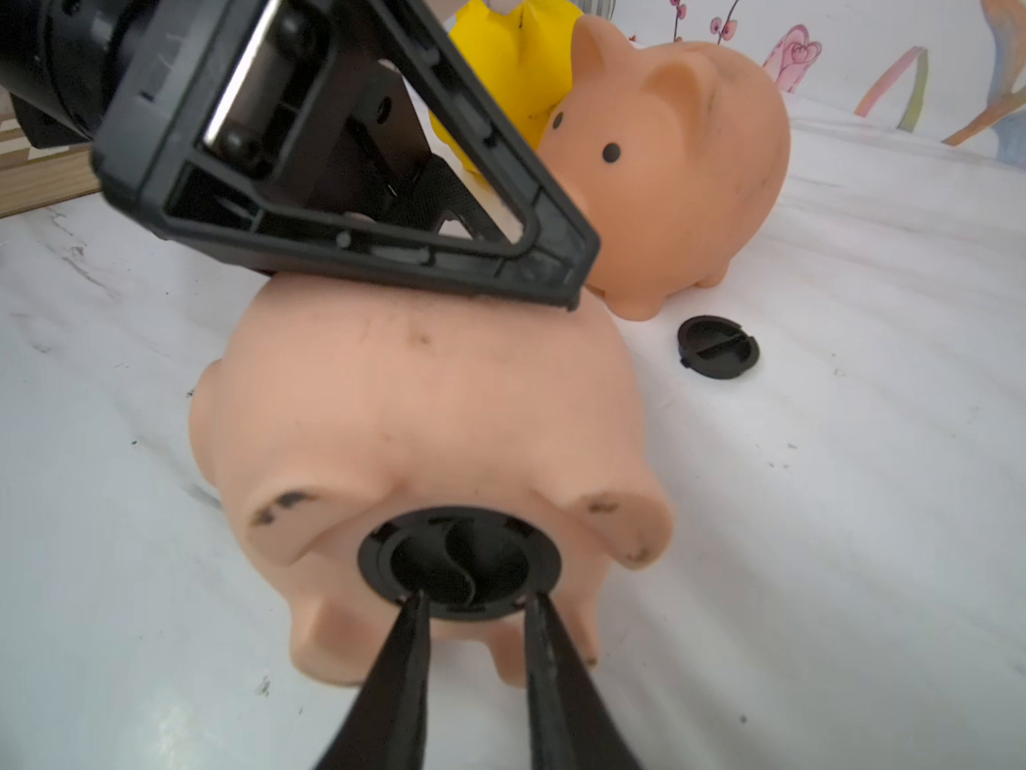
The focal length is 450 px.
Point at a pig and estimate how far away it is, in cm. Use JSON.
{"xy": [663, 148], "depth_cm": 16.2}
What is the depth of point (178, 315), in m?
0.247
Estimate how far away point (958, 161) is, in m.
0.320
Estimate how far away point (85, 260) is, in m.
0.286
